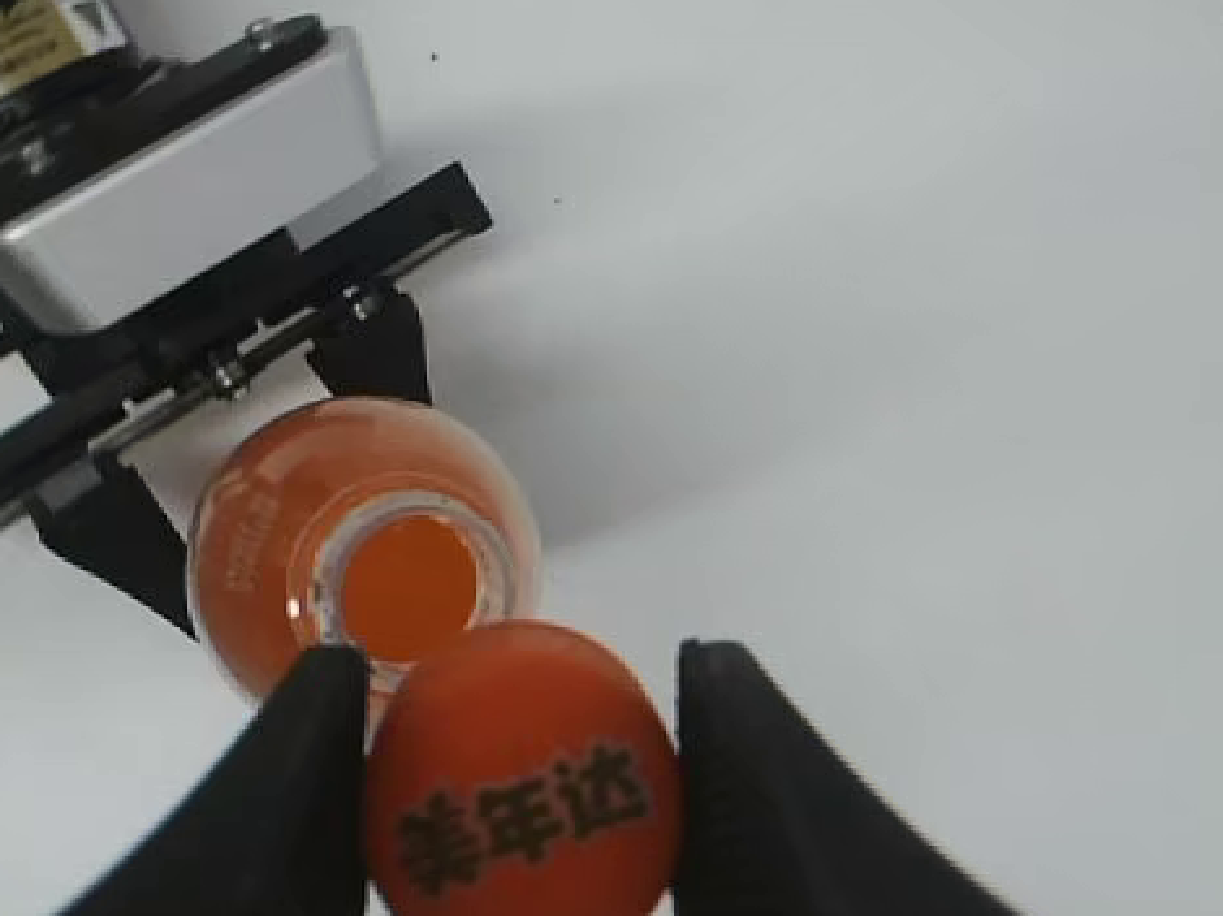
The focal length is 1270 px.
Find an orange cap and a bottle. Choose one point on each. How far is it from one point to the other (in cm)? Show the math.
Orange cap: at (524, 792), depth ≈ 10.8 cm
Bottle: at (362, 524), depth ≈ 17.4 cm
Difference across the image ≈ 3.1 cm
Depth difference = 17.4 - 10.8 = 6.6 cm
Straight-line distance = sqrt(difference across the image^2 + depth difference^2) = sqrt(3.1^2 + 6.6^2) = 7.3 cm
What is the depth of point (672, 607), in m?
0.416
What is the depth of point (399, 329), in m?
0.306
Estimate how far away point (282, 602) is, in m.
0.178
